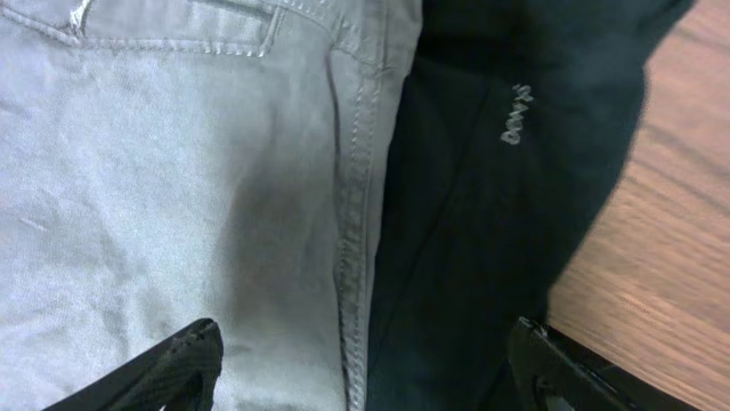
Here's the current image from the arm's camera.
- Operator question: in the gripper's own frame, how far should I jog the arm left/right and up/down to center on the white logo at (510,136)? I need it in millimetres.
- right by 65 millimetres, up by 27 millimetres
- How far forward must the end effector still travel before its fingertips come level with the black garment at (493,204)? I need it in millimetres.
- 75 millimetres
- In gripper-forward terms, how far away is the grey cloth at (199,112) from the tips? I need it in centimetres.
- 7.3 centimetres
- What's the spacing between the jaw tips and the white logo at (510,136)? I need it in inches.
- 4.6 inches
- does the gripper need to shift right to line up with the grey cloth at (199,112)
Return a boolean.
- false
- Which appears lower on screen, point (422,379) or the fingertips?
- point (422,379)
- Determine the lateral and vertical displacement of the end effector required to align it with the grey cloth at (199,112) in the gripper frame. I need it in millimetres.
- left by 65 millimetres, up by 42 millimetres
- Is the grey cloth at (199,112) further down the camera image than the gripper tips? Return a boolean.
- false
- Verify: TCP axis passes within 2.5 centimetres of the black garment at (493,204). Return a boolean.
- false
